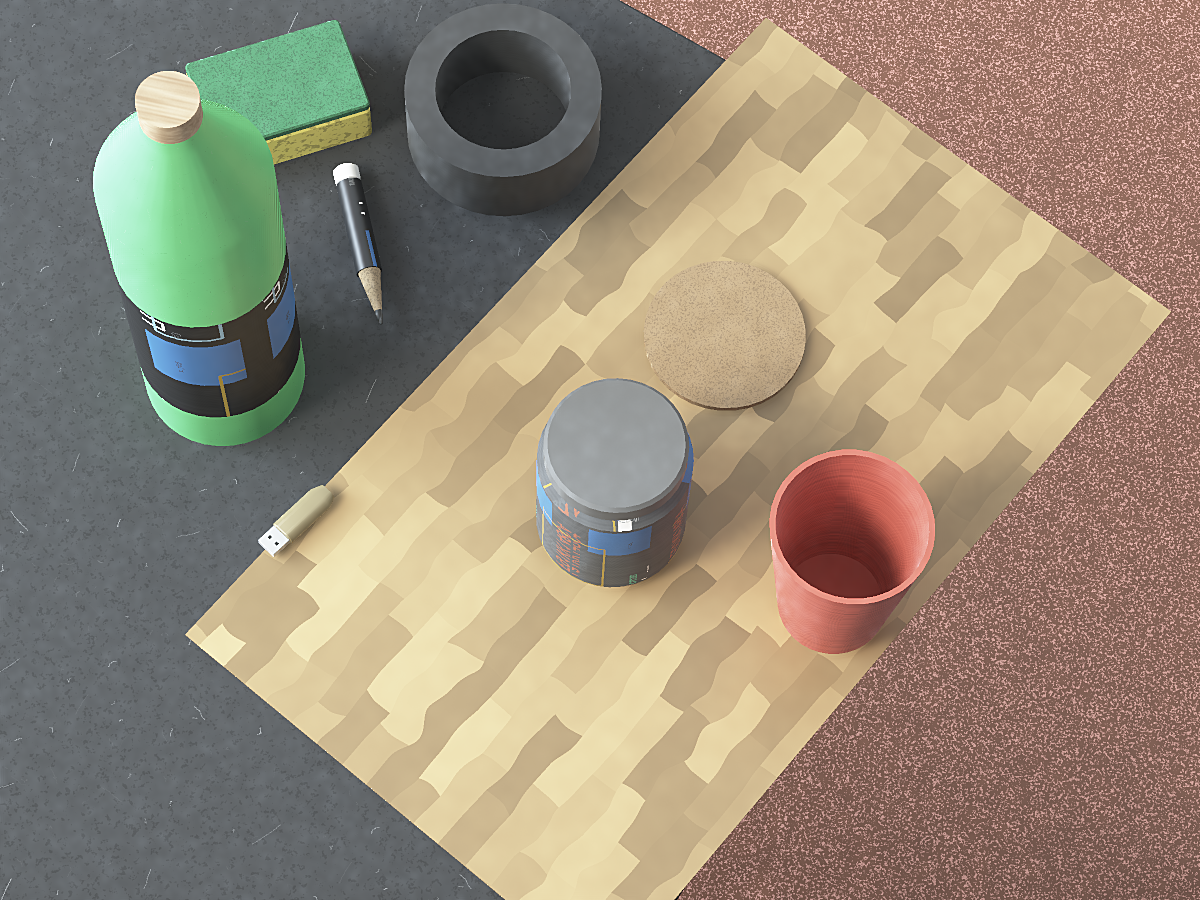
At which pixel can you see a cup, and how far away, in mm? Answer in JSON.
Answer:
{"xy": [846, 546], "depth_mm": 1697}

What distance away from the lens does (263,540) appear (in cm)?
169.8

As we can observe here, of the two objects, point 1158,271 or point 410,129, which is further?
point 1158,271

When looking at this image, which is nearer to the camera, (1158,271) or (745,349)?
(745,349)

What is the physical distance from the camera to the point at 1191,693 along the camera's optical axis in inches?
99.13

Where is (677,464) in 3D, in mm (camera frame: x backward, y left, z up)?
(-1611, -40, -7)

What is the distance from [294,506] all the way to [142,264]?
220mm

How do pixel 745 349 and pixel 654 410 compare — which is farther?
pixel 745 349

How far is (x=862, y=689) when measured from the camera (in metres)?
2.513

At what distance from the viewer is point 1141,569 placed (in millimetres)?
2558

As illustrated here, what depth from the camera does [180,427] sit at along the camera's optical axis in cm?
171.8

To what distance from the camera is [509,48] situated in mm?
1796

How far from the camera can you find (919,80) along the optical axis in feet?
8.945

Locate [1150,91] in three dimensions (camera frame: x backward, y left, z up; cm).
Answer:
(-272.8, -47.6, 31.0)

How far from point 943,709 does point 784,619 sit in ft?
2.800

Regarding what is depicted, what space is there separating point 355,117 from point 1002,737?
3.120 ft

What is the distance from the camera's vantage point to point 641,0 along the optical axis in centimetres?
275.1

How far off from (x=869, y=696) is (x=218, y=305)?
106.2 cm
